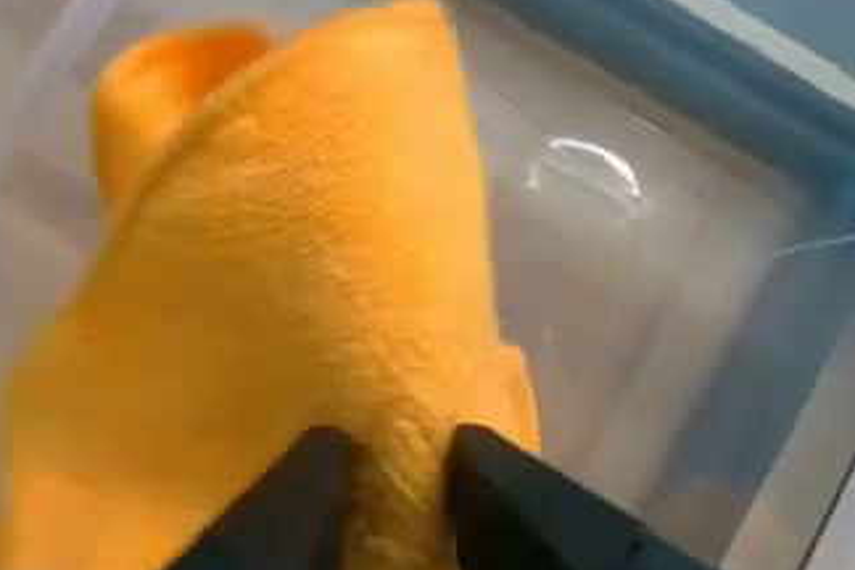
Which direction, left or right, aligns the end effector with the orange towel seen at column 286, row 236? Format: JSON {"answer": "left"}
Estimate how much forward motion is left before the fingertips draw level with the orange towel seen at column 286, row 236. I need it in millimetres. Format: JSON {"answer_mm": 12}
